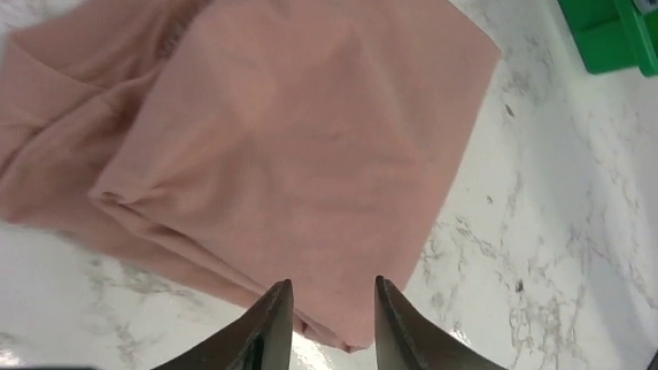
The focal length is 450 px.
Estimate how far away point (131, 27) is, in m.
0.23
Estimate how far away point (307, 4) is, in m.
0.25
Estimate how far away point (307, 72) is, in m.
0.25
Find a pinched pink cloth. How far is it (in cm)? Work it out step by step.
Pixel: (235, 124)
Edges: (40, 25), (450, 184)
Span in pixels = sqrt((450 - 40)**2 + (184 - 25)**2) = 440 px
True span ~ 24.3 cm
Depth = focal length * true span / span in pixels = 450 * 24.3 / 440 = 24.9 cm
